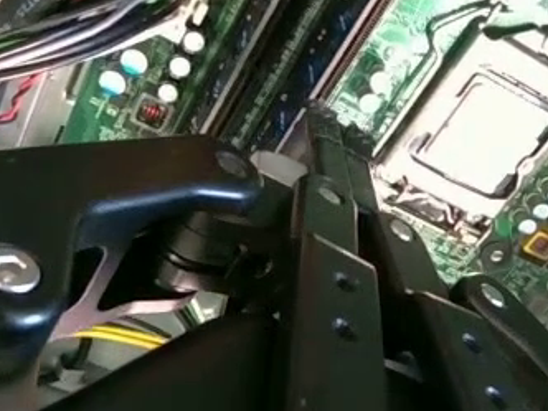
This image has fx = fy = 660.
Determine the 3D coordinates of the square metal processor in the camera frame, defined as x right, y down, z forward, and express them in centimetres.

(6.8, -2.6, 20.2)

